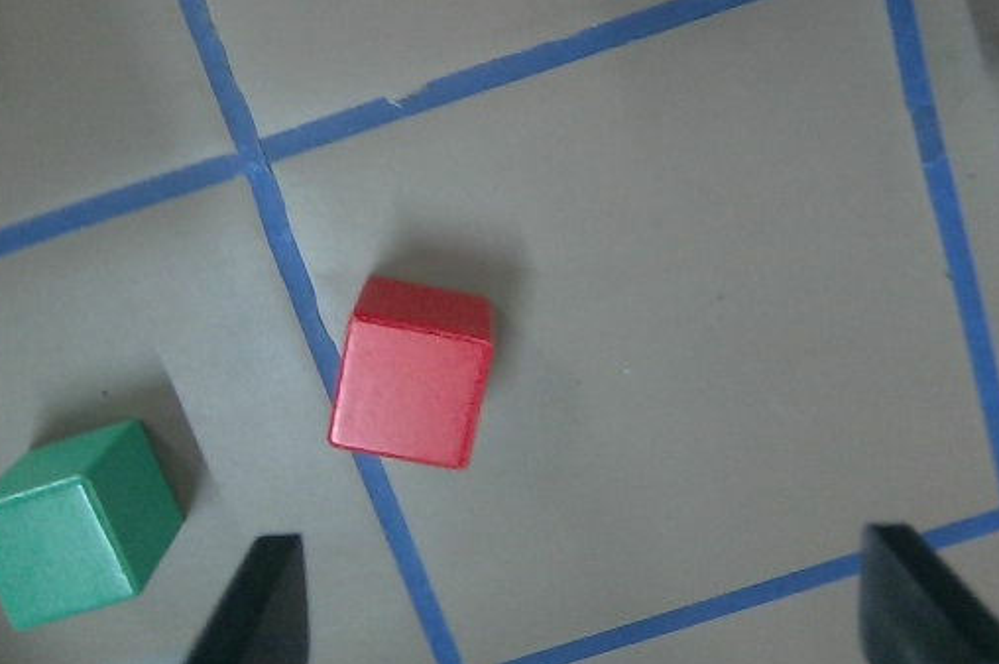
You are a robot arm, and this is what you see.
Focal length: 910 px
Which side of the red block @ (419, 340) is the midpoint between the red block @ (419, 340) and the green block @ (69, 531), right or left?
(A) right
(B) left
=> B
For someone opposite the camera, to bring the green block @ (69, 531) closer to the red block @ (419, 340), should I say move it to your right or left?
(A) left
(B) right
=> A
